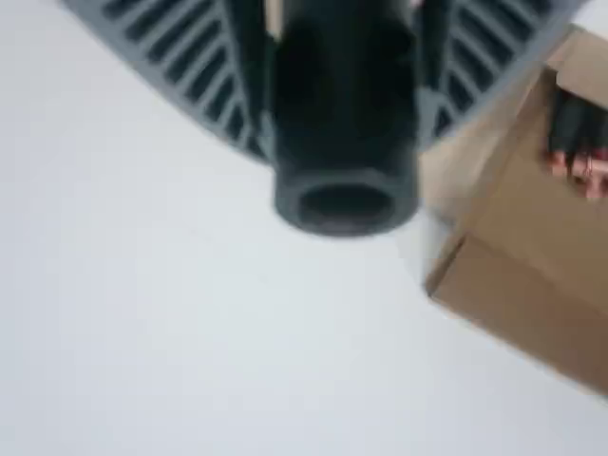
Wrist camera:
Question: Pixel (350, 136) from pixel (367, 93), distance? Answer in centimeters. Leave out the unit.
Answer: 1.0

Question: What's the camera's distance to pixel (350, 136)? Answer in centimeters. Leave out the unit.
Answer: 8.1

Question: Distance of pixel (367, 96) from the lens? Answer in centimeters. Leave out the unit.
Answer: 8.3

Question: Camera-to-pixel (367, 93) range? Answer in centimeters. Leave out the unit.
Answer: 8.3

Question: If I'm looking through this camera, how far away is pixel (356, 102)? Answer in centimeters. Leave out the unit.
Answer: 8.3

